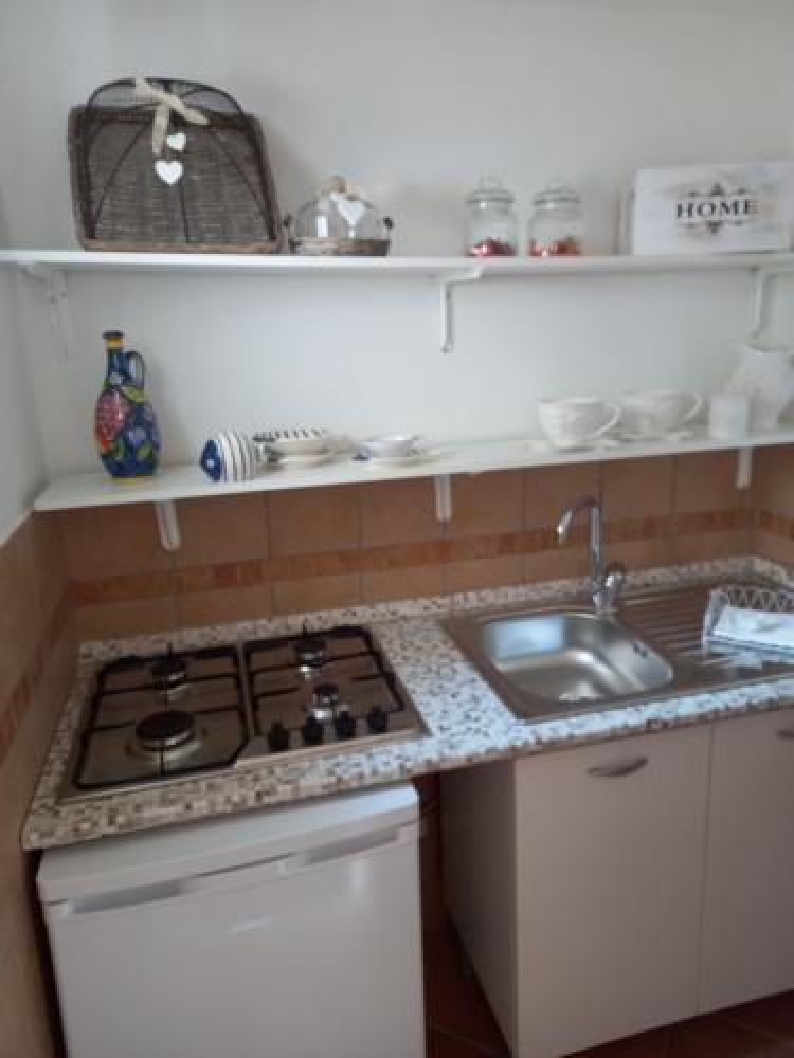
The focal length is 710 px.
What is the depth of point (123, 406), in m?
1.422
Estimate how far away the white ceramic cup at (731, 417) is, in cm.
166.3
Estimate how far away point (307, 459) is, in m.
1.498
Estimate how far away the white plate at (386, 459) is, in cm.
150.2
